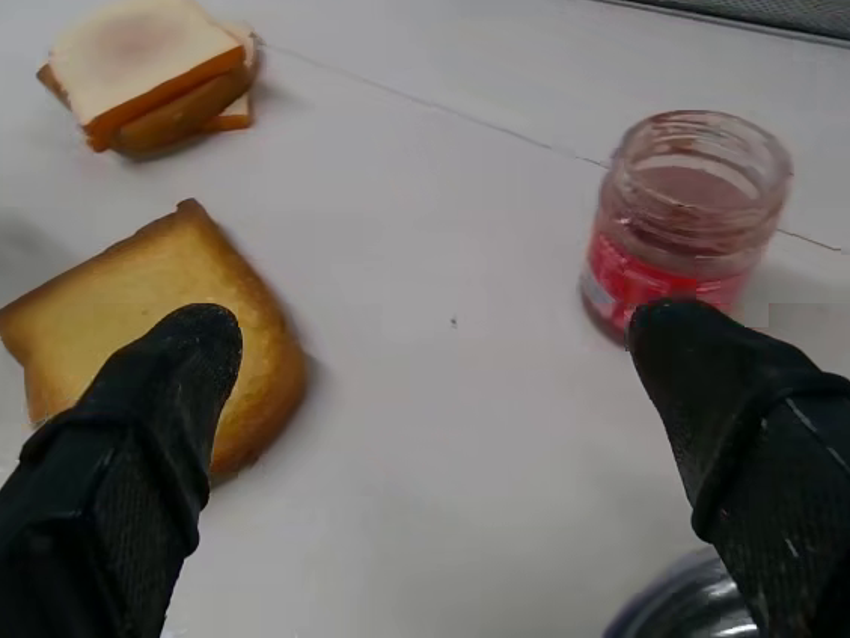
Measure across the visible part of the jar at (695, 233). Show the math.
True size ~ 5.8 cm
Endpoints: (598, 200), (761, 256)
Apparent size = sqrt((761 - 598)**2 + (256 - 200)**2) = 172 px
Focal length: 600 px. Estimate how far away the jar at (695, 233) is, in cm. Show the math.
Depth = focal length * true size / apparent size = 600 * 5.8 / 172 = 20.2 cm
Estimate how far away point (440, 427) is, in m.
0.23
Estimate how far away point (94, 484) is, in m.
0.06
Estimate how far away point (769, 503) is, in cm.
6.7
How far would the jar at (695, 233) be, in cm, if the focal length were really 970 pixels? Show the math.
Depth = focal length * true size / apparent size = 970 * 5.8 / 172 = 32.7 cm
